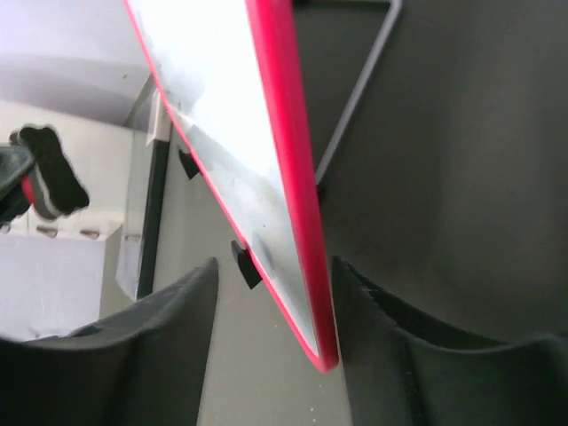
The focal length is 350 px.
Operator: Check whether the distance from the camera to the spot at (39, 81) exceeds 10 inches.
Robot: Yes
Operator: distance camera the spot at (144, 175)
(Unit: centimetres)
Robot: Approx. 50.3 centimetres
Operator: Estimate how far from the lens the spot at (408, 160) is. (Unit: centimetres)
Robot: Approx. 15.2 centimetres
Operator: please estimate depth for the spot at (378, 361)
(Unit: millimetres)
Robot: Approx. 82 millimetres
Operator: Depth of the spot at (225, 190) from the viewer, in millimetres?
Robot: Approx. 198 millimetres
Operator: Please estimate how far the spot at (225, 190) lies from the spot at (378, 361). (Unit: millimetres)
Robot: Approx. 138 millimetres
